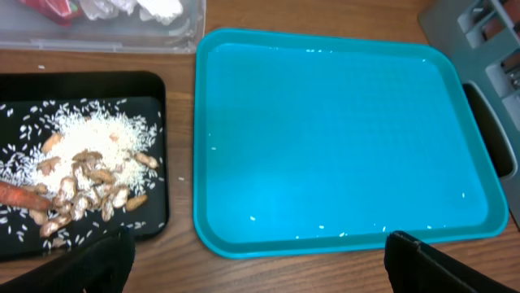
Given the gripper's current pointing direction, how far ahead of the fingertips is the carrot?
133mm.
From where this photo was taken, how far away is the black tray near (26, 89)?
287mm.
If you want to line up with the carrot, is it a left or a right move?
Left.
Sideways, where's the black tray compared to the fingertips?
258mm left.
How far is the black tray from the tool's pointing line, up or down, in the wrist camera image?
3mm up.
